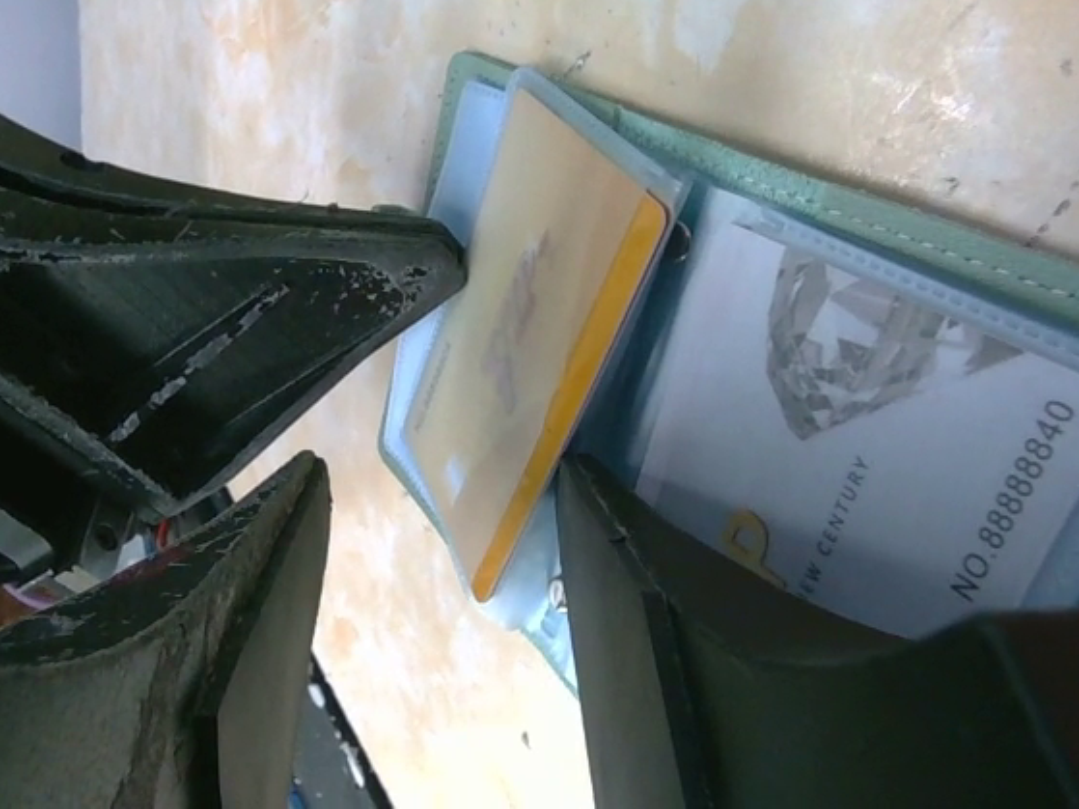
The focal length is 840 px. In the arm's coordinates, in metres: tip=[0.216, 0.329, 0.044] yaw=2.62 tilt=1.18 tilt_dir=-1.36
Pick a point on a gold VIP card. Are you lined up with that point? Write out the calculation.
Gold VIP card: at (572, 221)
Spot straight below the gripper: (504, 457)
Gap right in the picture ≈ 0.015 m
Gap up in the picture ≈ 0.043 m
Picture right, in the arm's axes = (cos(yaw), sin(yaw)) = (cos(2.62), sin(2.62)) = (-0.867, 0.498)
Picture up, in the arm's axes = (-sin(yaw), cos(yaw)) = (-0.498, -0.867)
Move = gap right × picture right + gap up × picture up = 0.015 × (-0.867, 0.498) + 0.043 × (-0.498, -0.867) = (-0.034, -0.030) m
Target = tip + move = (0.216, 0.329) + (-0.034, -0.030) = (0.182, 0.299) m
Length of the move = √((-0.034)² + (-0.030)²) = 0.045 m
Lined up (within 0.02 m)? 0.045 ≥ 0.02, so no
